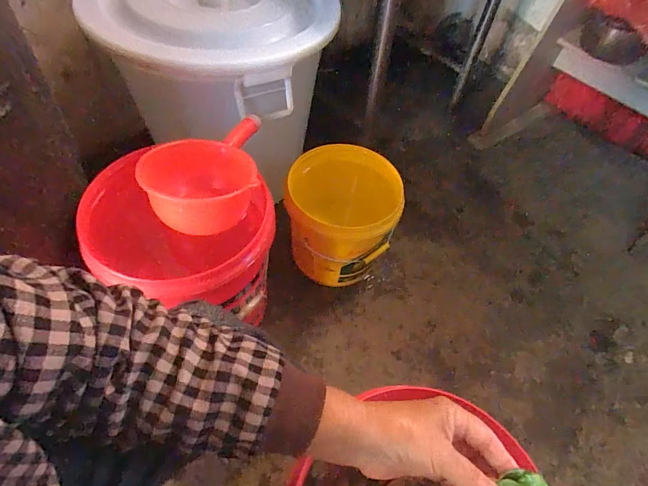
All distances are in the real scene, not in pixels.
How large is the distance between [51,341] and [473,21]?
140.1 cm

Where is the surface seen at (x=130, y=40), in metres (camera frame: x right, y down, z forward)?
(-0.327, -0.342, 0.659)

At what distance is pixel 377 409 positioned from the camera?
12.30 inches

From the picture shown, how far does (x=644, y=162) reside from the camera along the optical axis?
1.271m

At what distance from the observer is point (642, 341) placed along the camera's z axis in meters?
0.950

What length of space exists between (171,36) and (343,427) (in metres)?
0.687

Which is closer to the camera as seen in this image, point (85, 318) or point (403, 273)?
point (85, 318)

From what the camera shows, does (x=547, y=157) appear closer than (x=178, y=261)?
No

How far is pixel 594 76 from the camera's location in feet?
3.660

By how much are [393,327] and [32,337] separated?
793 mm

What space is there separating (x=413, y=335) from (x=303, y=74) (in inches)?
24.64

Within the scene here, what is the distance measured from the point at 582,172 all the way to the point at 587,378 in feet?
2.640

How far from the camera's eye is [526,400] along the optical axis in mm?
844

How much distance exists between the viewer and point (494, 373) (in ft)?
2.865

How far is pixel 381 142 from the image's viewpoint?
1427 millimetres

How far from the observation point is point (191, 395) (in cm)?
29.1

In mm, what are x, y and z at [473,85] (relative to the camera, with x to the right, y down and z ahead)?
(598, -631, 1541)

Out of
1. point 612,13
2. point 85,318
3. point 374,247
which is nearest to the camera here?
point 85,318

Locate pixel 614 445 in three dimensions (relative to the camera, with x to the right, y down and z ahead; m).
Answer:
(0.603, 0.422, 0.789)

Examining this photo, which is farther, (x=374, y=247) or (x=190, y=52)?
(x=374, y=247)

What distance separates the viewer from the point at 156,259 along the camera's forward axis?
2.167 feet

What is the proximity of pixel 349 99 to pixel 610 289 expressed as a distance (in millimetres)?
942

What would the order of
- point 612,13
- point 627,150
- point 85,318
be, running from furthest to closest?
1. point 627,150
2. point 612,13
3. point 85,318
